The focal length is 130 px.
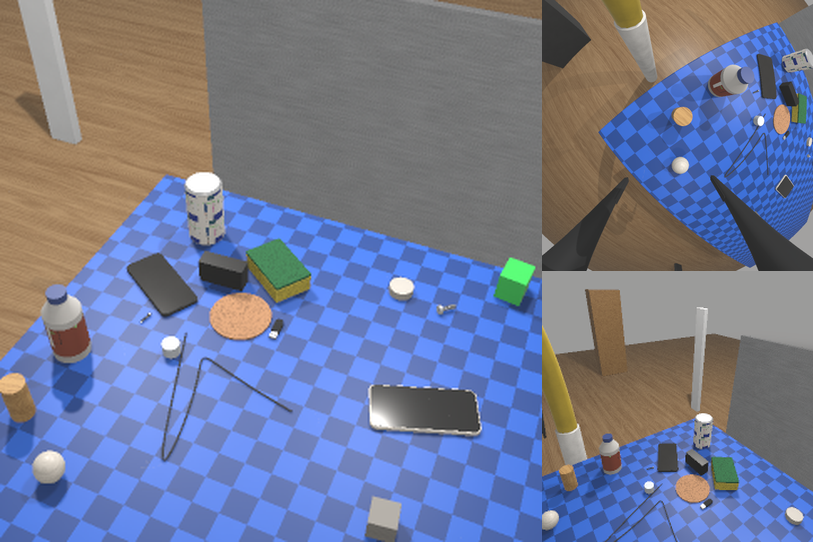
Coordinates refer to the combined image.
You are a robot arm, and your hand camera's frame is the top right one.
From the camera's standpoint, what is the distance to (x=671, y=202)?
0.365 meters

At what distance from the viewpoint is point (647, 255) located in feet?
4.542

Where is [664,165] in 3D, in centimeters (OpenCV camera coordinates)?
(-3.3, 8.0, 33.7)

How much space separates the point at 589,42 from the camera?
779 mm

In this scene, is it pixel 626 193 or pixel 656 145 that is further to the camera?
pixel 626 193

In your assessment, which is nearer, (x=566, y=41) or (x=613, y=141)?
(x=613, y=141)

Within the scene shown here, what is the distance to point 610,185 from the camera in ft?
3.516

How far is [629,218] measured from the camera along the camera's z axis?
117.9 cm

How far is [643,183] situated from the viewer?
0.342 metres

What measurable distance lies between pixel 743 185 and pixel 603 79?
3.805 ft

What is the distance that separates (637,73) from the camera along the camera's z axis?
91.0 cm

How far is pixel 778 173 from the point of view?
39.9 centimetres

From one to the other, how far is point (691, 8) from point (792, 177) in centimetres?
152.4

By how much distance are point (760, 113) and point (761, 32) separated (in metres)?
0.293

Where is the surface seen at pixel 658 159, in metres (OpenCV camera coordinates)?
(-0.048, 0.062, 0.331)

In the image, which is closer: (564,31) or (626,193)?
(564,31)

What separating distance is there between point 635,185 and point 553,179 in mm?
1123

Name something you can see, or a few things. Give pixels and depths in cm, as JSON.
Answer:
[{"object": "coaster", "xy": [781, 119], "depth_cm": 34.8}, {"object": "phone", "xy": [766, 76], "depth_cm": 30.9}, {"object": "bottle", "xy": [730, 81], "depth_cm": 21.0}, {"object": "block", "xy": [789, 93], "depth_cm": 30.3}, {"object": "cylinder", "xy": [682, 116], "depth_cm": 24.6}, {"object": "ball", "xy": [679, 165], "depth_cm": 29.7}]
